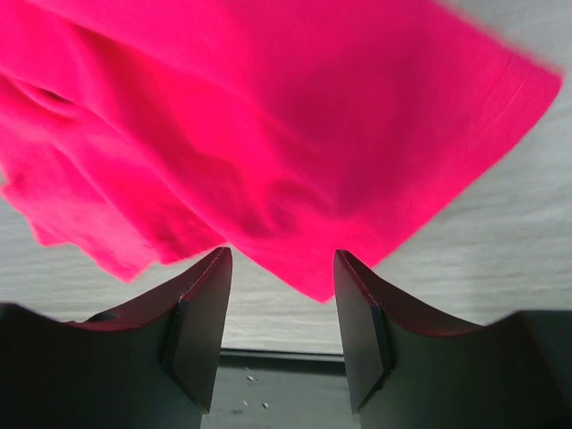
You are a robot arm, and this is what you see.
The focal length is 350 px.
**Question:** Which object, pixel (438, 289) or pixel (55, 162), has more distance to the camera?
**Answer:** Pixel (55, 162)

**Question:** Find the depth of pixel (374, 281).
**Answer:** 10.4 centimeters

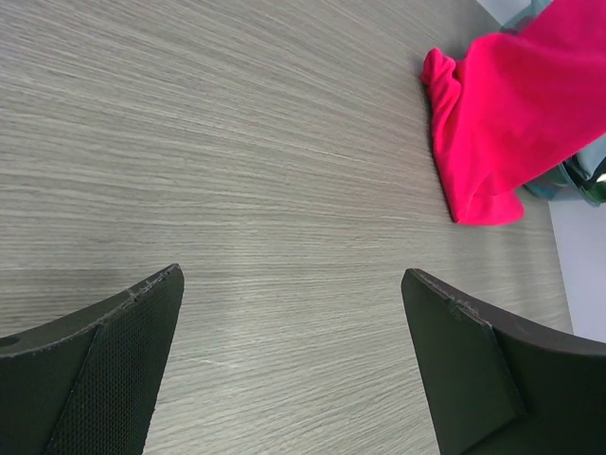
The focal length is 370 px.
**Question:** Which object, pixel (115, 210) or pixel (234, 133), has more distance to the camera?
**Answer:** Pixel (234, 133)

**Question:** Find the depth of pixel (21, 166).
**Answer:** 17.6 centimeters

